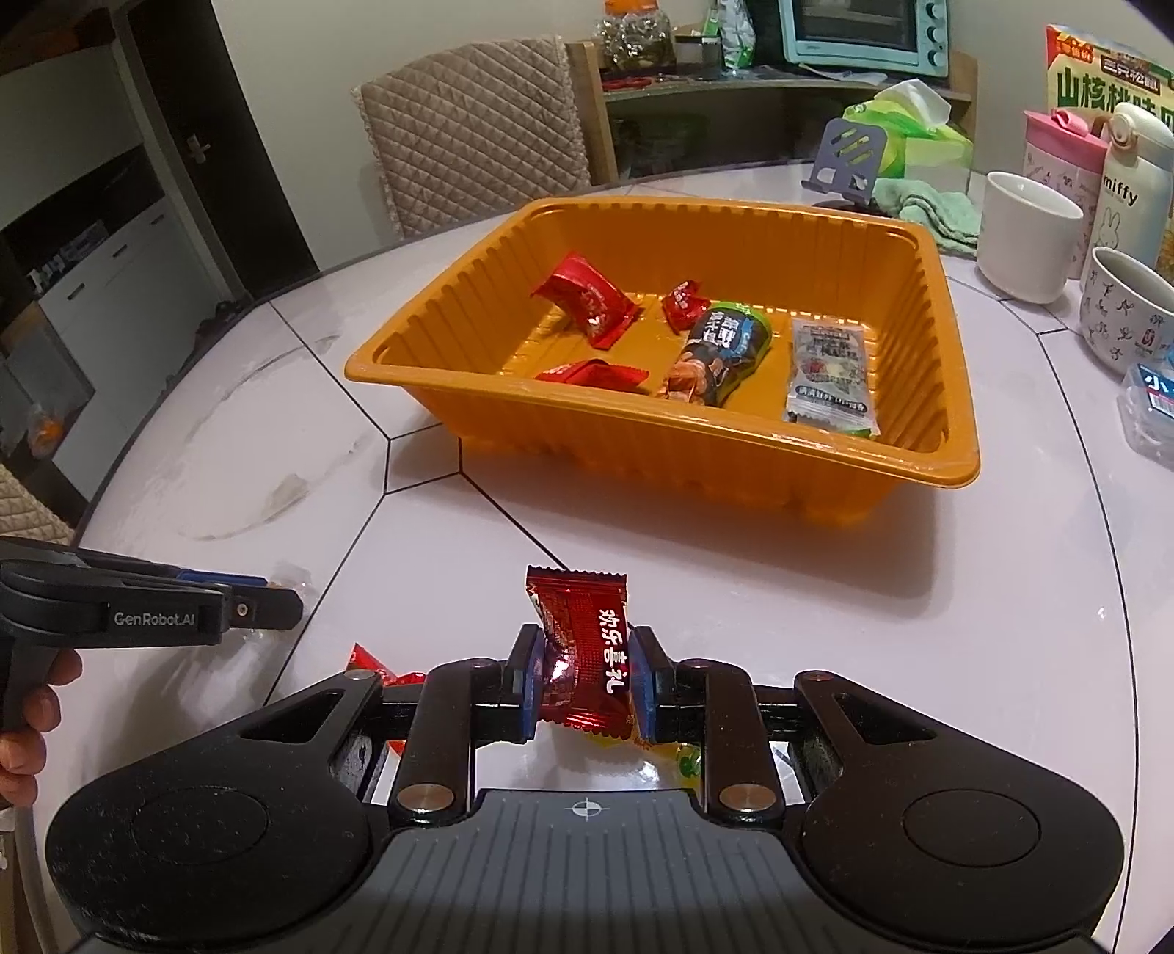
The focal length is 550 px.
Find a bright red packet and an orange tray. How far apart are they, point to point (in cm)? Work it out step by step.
Bright red packet: at (593, 372), depth ≈ 27.0 cm
Orange tray: at (470, 343), depth ≈ 30.8 cm
Gap across the image ≈ 7.7 cm
Depth gap = 30.8 − 27.0 = 3.8 cm
Total distance = √(gap across the image² + depth gap²) = √(7.7² + 3.8²) = 8.6 cm
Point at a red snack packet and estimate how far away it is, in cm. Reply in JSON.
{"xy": [601, 310], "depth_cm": 31.9}
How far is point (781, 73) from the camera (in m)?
0.804
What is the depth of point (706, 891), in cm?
4.2
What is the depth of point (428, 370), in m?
0.227
